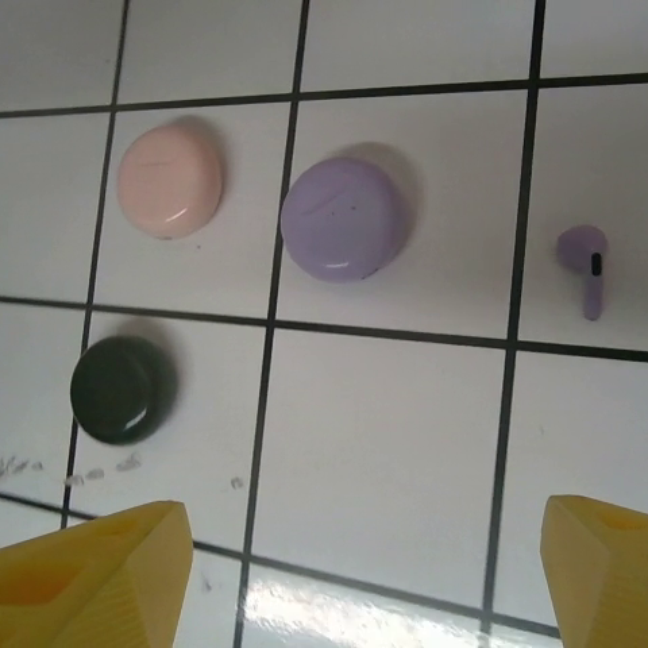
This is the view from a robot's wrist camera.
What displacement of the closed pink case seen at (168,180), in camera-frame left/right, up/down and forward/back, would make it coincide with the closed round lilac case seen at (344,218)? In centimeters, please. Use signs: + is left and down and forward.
[-7.7, 2.3, -2.9]
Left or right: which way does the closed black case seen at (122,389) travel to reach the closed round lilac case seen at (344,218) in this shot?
right
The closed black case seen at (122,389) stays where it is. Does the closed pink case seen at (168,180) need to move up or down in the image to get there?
down
